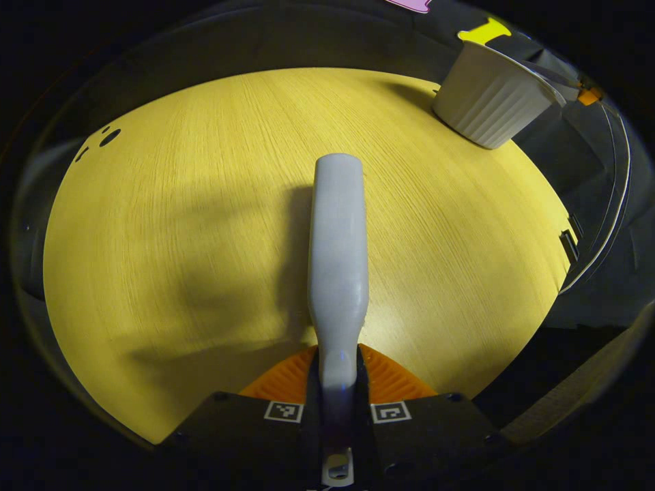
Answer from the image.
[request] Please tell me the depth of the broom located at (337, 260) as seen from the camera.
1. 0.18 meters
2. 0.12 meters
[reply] 2.
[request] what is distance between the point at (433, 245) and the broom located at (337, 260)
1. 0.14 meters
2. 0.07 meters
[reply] 1.
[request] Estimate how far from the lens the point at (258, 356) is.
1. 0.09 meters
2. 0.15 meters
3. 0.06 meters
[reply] 2.
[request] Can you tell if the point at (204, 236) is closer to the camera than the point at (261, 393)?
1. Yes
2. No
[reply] 2.
